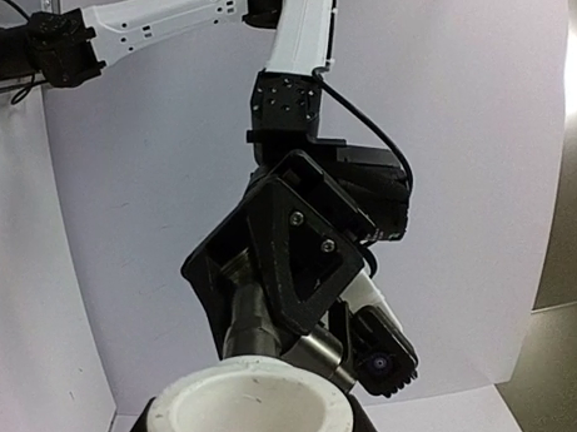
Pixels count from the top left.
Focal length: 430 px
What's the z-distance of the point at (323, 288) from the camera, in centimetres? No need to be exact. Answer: I'd say 18 centimetres.
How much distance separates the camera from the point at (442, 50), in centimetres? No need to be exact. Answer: That's 66 centimetres.
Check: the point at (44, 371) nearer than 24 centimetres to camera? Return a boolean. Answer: false
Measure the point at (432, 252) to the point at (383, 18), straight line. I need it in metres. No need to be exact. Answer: Around 0.43 metres.
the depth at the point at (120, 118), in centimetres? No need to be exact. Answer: About 65 centimetres.
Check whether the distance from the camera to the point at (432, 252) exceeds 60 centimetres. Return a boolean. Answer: true
